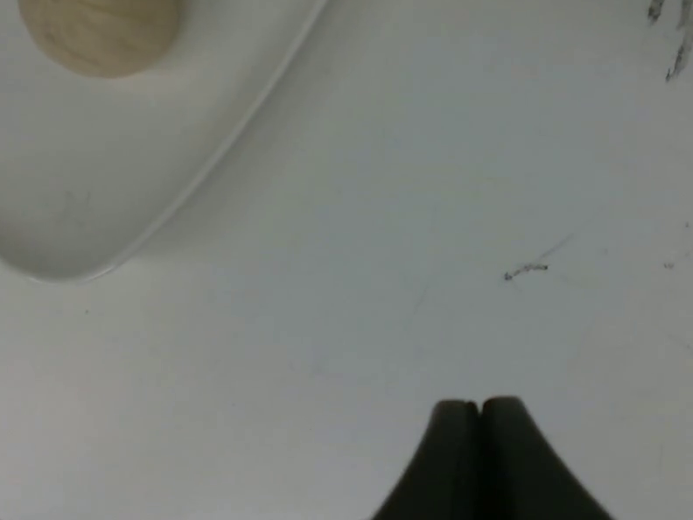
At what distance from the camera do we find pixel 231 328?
31.0 centimetres

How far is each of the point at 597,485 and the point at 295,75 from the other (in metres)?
0.188

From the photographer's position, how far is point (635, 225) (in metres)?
0.277

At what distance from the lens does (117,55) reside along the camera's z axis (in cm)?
28.7

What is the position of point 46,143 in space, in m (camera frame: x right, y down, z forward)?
(-0.114, -0.045, 0.322)

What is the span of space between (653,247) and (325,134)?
128mm

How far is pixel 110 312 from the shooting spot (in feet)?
1.048

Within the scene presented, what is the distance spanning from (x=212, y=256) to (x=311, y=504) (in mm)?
101

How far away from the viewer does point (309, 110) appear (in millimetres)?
302

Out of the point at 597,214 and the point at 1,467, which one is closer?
the point at 597,214

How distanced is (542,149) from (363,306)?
88 millimetres

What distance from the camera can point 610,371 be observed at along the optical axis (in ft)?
0.919

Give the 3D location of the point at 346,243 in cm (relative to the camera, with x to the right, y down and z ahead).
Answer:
(0.0, -0.6, 30.0)

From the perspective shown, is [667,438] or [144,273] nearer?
[667,438]

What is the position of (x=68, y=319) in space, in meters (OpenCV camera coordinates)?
(-0.106, 0.023, 0.323)

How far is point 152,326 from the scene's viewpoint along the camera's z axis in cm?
31.6

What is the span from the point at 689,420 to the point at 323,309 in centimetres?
14.0

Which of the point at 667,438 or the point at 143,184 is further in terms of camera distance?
the point at 143,184

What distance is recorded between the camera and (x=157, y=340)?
31.6 cm

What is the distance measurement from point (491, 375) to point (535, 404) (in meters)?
0.019

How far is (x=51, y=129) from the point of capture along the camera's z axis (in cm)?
32.2
